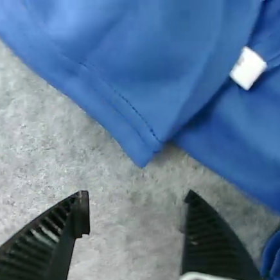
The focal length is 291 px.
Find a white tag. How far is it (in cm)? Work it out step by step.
Pixel: (247, 68)
Edge pixels: (237, 61), (258, 77)
Apparent size = √((258 − 237)² + (77 − 61)²) = 26 px
Real size ≈ 1.1 cm
Distance = focal length × real size ÷ apparent size = 291 × 1.1 ÷ 26 = 12.3 cm
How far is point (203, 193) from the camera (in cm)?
16.2
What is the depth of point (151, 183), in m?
0.161
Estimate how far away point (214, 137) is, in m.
0.146
